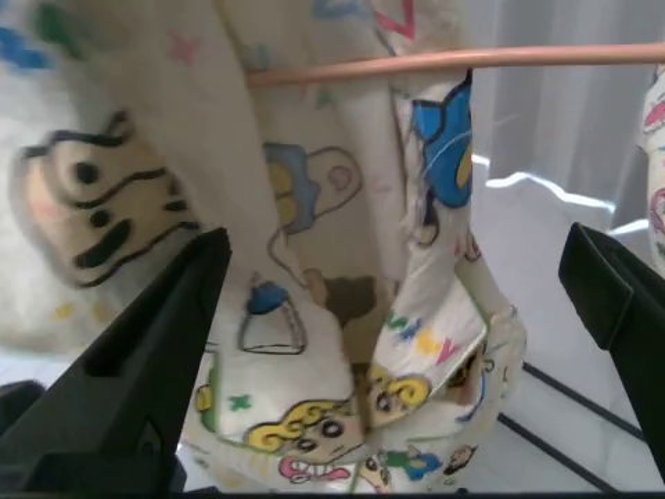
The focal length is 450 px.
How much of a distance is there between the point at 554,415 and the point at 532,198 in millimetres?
714

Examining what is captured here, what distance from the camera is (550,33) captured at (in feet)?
3.665

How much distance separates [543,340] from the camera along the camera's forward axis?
43.16 inches

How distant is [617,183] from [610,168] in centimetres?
5.2

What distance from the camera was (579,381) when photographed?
3.316 ft

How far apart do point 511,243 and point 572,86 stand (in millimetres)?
463

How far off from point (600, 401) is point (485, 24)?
3.354 ft

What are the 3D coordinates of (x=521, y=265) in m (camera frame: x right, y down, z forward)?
(0.545, 0.046, 1.256)

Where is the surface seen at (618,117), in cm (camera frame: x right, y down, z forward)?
(75.4, -34.9, 112.2)

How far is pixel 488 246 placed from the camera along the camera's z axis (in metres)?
1.325

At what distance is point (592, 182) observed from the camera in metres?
1.306

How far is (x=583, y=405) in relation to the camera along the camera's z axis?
0.968m

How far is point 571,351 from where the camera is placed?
1.063 metres

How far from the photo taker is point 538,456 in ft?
3.018

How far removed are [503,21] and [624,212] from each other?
0.648 meters

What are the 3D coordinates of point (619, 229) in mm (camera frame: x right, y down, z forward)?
(848, -59, 1257)

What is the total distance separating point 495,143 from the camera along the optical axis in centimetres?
143.6
